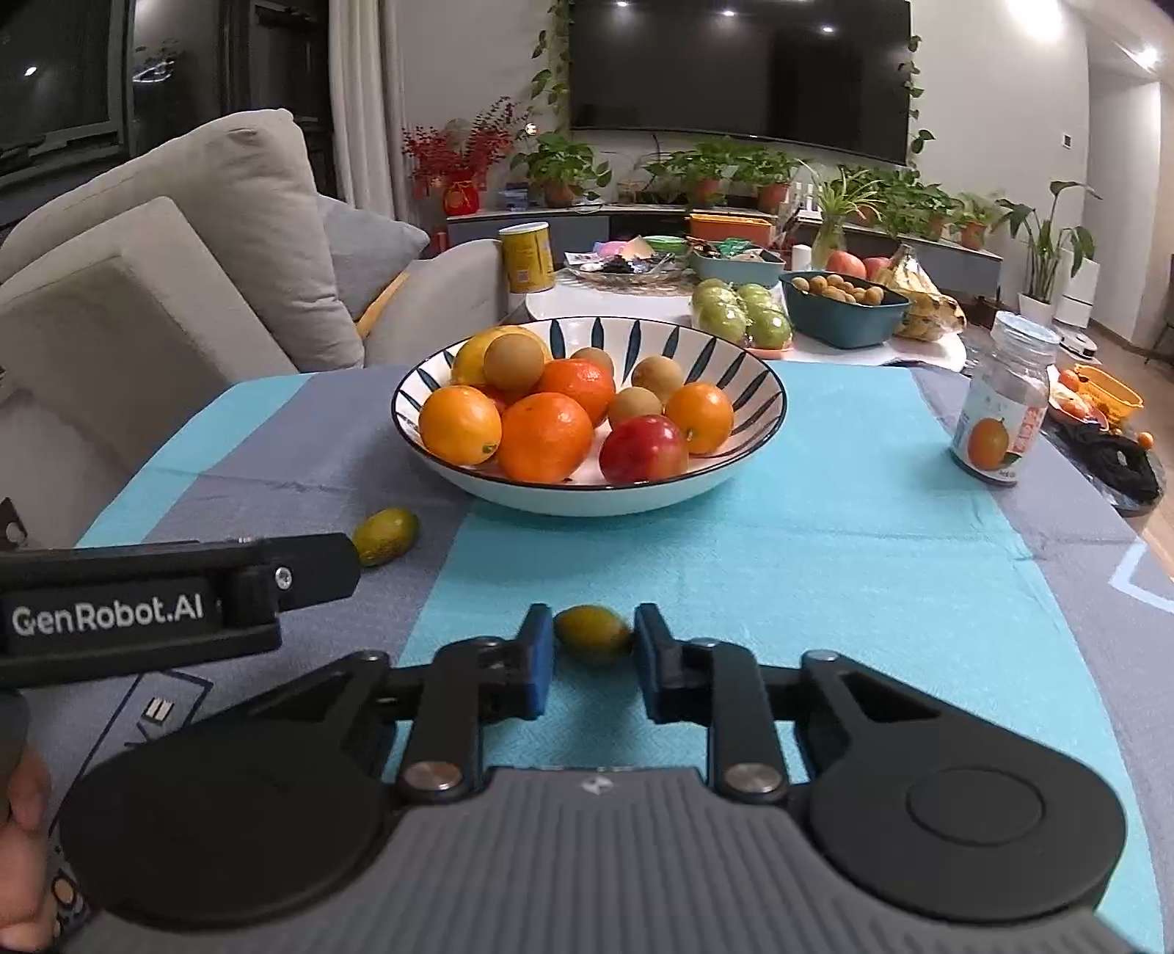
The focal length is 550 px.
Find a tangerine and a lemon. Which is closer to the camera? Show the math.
Tangerine: at (585, 382), depth ≈ 24.1 cm
Lemon: at (389, 531), depth ≈ 19.6 cm
Compare the depths: 19.6 < 24.1
Closer: lemon
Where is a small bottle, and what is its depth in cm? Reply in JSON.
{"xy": [1004, 409], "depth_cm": 21.9}
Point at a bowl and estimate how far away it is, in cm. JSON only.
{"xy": [841, 326], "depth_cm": 67.5}
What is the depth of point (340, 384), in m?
0.34
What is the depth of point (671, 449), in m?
0.20
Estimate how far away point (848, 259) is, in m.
0.92
